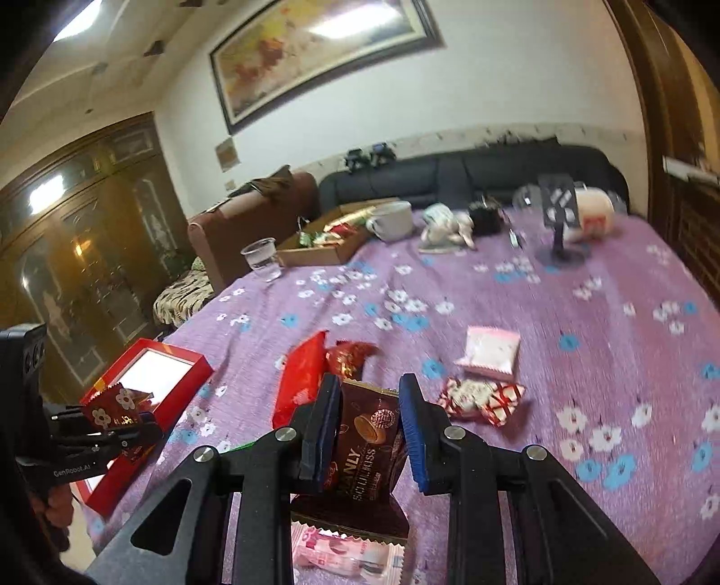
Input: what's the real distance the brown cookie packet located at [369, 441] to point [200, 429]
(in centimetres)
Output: 24.1 cm.
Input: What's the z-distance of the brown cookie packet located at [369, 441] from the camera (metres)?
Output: 0.098 m.
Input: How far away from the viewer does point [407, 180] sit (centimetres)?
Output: 138.0 cm.
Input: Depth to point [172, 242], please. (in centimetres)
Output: 264.3 cm.
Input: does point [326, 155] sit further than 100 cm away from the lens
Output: Yes.
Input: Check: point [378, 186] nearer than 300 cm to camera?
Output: Yes.
